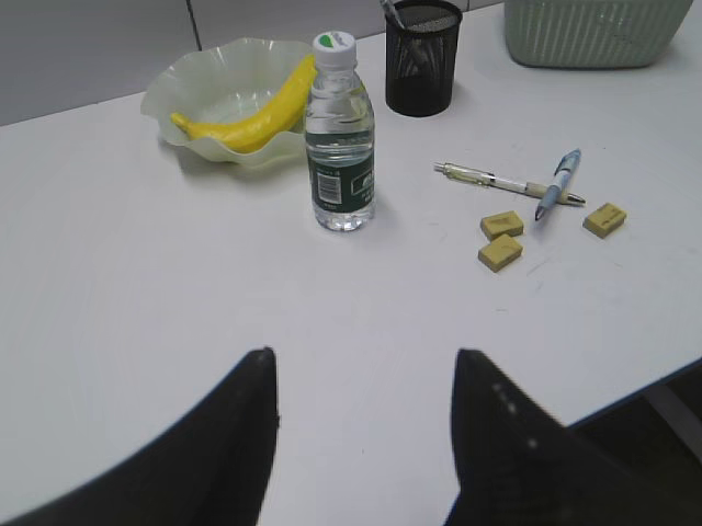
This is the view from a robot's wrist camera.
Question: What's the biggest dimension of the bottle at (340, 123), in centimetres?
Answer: 17.1 cm

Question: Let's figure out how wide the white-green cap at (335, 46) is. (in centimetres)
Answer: 3.0 cm

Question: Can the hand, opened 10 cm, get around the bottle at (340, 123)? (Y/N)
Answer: Y

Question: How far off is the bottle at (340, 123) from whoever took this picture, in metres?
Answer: 0.415 m

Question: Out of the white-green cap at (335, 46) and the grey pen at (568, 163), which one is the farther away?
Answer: the grey pen

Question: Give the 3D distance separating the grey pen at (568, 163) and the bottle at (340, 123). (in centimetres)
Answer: 25.4 cm

